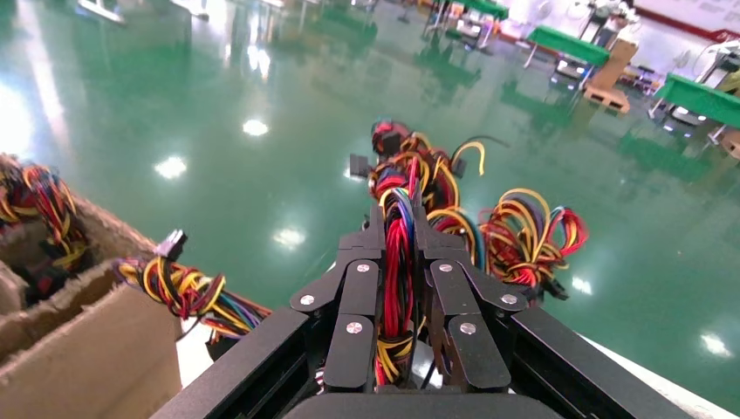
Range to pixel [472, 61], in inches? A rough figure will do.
199
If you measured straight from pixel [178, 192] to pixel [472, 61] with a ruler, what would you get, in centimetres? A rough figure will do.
438
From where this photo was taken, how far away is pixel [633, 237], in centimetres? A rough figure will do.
262
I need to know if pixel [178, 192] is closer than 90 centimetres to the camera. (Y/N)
N
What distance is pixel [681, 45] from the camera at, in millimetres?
5871
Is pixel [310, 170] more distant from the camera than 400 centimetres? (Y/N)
N
